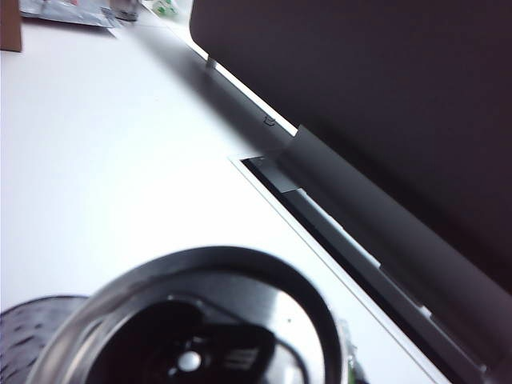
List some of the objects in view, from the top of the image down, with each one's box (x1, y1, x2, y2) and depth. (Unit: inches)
brown cardboard box: [0, 0, 22, 52]; 21.7 in
black desk divider panel: [190, 0, 512, 382]; 16.6 in
dark patterned round object: [0, 296, 86, 384]; 7.3 in

